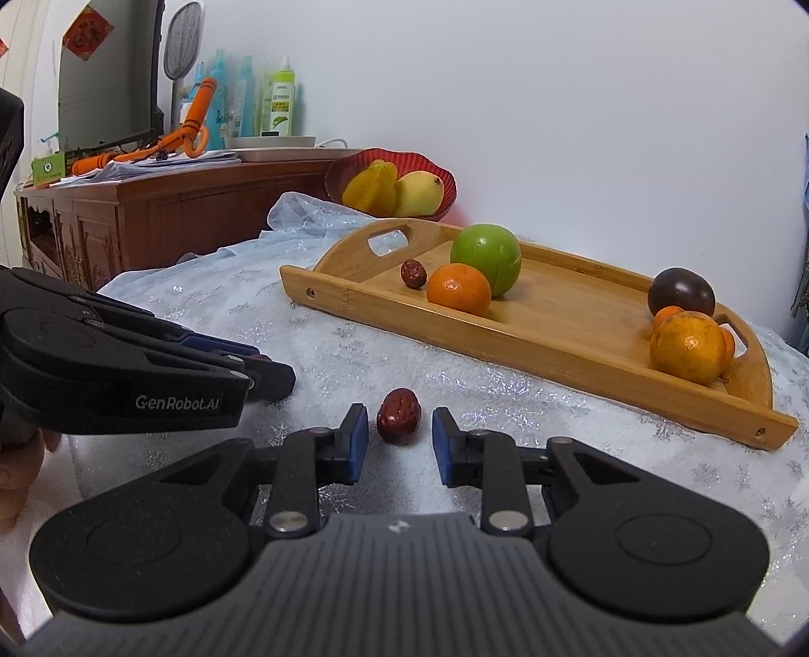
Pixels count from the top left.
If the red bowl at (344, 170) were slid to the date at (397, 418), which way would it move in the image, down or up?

down

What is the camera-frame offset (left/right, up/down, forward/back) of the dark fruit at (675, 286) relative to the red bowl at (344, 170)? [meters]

right: 0.326 meters, down: 0.235 meters, back: 0.362 meters

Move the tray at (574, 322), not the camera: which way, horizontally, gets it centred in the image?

left

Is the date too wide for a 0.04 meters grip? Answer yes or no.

no

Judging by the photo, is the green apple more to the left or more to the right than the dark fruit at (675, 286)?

left

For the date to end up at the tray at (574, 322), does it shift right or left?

right

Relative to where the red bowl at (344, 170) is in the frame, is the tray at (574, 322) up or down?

down

